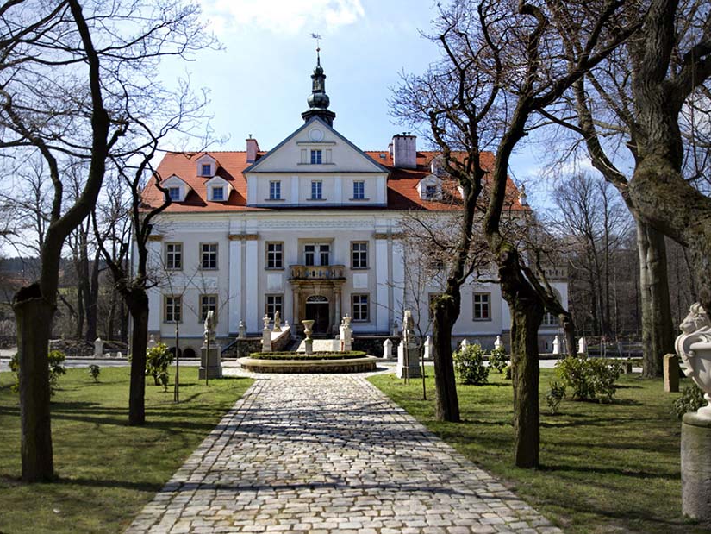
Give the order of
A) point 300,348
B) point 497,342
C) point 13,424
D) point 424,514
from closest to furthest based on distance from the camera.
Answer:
1. point 424,514
2. point 13,424
3. point 497,342
4. point 300,348

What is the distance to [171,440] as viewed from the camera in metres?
9.48

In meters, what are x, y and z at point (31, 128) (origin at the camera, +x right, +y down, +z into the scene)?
(-4.29, -1.83, 8.60)

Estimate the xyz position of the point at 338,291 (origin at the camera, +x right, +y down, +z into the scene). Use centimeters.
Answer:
(-104, 144, 3933)

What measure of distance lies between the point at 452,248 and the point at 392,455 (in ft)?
21.8

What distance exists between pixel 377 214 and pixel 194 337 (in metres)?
13.2

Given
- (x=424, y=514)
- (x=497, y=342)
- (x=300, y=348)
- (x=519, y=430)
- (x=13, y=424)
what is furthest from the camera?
(x=300, y=348)

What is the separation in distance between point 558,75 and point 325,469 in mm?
5860

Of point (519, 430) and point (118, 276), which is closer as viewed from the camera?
point (519, 430)

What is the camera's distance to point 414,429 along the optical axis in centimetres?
1054

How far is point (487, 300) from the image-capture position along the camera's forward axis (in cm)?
4105

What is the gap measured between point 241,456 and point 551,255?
632 inches

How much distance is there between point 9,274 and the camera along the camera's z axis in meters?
50.2

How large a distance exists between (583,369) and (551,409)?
1939 millimetres

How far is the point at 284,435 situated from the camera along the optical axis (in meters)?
10.1

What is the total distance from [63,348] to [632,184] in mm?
36840

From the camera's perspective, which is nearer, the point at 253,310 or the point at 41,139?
the point at 41,139

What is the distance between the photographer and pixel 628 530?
5.15 meters

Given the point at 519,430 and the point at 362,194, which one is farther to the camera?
the point at 362,194

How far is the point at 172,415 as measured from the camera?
12.2 meters

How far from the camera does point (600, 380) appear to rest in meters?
14.3

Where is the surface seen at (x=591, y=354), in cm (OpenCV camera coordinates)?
(1269, 469, 3613)

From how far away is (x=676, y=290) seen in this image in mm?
54794
